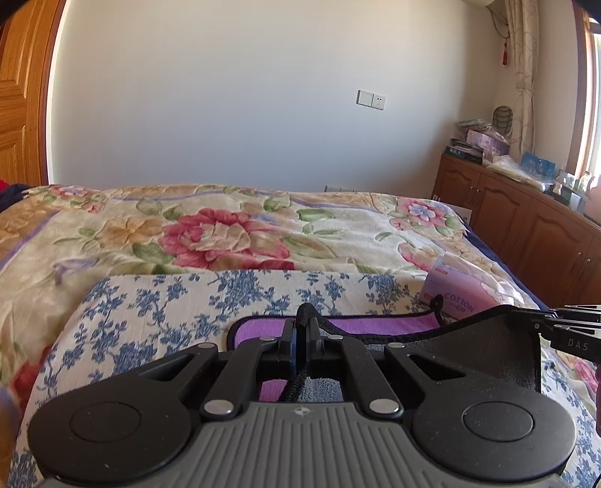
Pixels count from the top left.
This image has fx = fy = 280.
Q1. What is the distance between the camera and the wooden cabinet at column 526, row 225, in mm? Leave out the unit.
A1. 1017

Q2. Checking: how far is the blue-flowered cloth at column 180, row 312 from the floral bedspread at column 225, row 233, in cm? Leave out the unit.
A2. 28.6

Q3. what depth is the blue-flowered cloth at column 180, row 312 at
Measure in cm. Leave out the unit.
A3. 31.8

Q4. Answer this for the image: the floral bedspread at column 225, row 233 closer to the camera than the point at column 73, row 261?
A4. No.

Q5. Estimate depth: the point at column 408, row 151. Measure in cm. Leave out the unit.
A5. 158.9

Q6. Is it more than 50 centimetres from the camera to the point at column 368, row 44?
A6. Yes.

